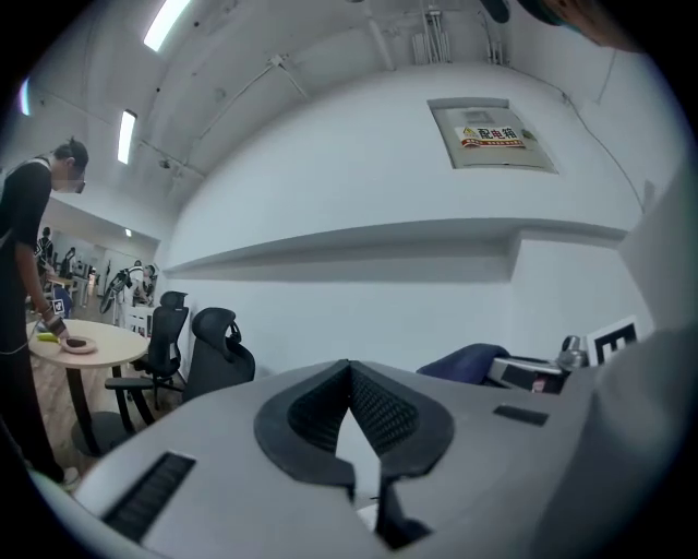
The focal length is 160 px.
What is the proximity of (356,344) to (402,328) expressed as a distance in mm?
198

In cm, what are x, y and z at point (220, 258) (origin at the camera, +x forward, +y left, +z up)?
(106.7, 97.7, 16.0)

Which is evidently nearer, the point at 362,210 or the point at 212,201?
the point at 362,210

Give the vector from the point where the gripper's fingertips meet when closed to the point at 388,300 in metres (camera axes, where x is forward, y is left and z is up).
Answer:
(0.510, -0.145, -0.030)

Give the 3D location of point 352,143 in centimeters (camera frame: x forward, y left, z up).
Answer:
(68.2, -1.9, 67.3)

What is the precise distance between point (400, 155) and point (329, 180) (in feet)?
1.044

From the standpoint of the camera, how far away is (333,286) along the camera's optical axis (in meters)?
0.730

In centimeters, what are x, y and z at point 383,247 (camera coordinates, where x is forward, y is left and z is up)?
(67.2, -14.3, 13.3)

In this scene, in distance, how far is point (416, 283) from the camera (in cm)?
59.2

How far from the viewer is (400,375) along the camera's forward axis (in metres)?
0.085

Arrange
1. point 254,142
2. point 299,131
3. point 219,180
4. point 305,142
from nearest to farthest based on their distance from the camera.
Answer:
point 305,142
point 299,131
point 254,142
point 219,180

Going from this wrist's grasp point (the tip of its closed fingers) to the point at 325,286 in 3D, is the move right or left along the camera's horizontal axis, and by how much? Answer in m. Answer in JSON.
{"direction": "left", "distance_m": 0.115}

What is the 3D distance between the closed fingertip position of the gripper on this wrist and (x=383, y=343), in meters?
0.535

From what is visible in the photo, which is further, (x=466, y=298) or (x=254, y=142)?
(x=254, y=142)

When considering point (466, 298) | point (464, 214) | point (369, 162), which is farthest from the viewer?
point (369, 162)

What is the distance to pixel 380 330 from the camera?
2.003 feet

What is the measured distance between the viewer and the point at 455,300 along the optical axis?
523 mm

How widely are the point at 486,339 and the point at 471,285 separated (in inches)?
7.69

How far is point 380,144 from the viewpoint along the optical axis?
609 millimetres

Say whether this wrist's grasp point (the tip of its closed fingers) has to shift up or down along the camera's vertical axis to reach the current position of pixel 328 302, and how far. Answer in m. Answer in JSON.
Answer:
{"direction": "down", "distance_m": 0.053}

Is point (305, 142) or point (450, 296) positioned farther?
point (305, 142)

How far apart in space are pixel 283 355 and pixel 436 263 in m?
0.826

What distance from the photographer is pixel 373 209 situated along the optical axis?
21.30 inches

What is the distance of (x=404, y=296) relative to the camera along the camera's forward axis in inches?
23.62

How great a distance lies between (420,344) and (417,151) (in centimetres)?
74.1

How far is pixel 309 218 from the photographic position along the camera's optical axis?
0.655 m

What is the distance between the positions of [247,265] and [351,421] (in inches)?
43.70
